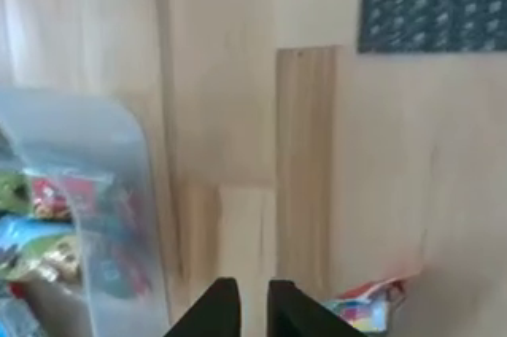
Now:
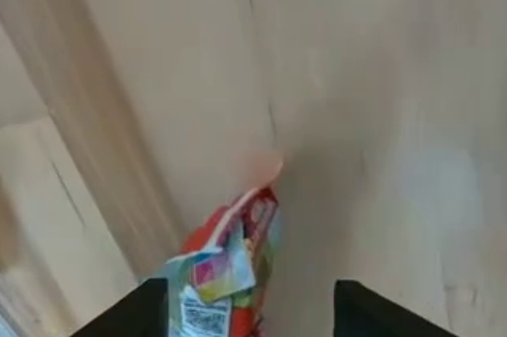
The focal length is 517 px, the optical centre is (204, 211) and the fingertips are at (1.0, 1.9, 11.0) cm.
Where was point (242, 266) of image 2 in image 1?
[378, 318]
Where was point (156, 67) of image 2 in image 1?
[359, 182]
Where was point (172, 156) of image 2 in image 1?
[344, 240]
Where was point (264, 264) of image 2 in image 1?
[389, 325]
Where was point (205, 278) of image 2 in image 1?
[352, 318]
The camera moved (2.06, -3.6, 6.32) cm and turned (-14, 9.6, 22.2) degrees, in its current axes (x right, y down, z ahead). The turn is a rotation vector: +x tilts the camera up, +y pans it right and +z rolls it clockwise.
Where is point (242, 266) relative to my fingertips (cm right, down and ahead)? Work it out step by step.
In image 1: (378, 318)
Lens distortion: small
Corrected for the turn = (378, 318) rotated by (14, -9.6, -22.2) degrees = (289, 138)
Parallax in y = 138 - 266 = -128 px
Pixels from centre = 138 - 211 = -73 px
Depth = (focal length × move down - pixels from centre × move ahead) / parallax = (517 × (-3.6) - (-73) × 6.32) / (-128) = (-1861.2 - (-461.36)) / (-128) = -1399.84 / (-128) = 10.9 cm
Right of the camera = (x - centre x) × depth / focal length = (242 - 204) × 10.9 / 517 = 0.8 cm
Down from the camera = (y - centre y) × depth / focal length = (266 - 211) × 10.9 / 517 = 1.2 cm
From the fingertips = (right, down, depth) - fingertips = (0.8, 1.2, 10.9) - (1.0, 1.9, 11.0) = (-0.2, -0.7, -0.1) cm
Would closing now pinch that exact spot? yes
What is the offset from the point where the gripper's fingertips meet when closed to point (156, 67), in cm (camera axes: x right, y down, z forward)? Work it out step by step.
In image 1: (359, 182)
Lens distortion: small
Corrected for the turn = (359, 182) rotated by (14, -9.6, -22.2) degrees = (229, 15)
Parallax in x = 229 - 156 = 73 px
Pixels from centre = 229 - 204 = 25 px
Depth = (focal length × move right - pixels from centre × move ahead) / parallax = (517 × 2.06 - 25 × 6.32) / 73 = (1065.02 - 158) / 73 = 907.02 / 73 = 12.4 cm
Right of the camera = (x - centre x) × depth / focal length = (156 - 204) × 12.4 / 517 = -1.2 cm
Down from the camera = (y - centre y) × depth / focal length = (67 - 211) × 12.4 / 517 = -3.5 cm
From the fingertips = (right, down, depth) - fingertips = (-1.2, -3.5, 12.4) - (1.0, 1.9, 11.0) = (-2.2, -5.4, 1.4) cm
Would closing now pinch that exact spot? no
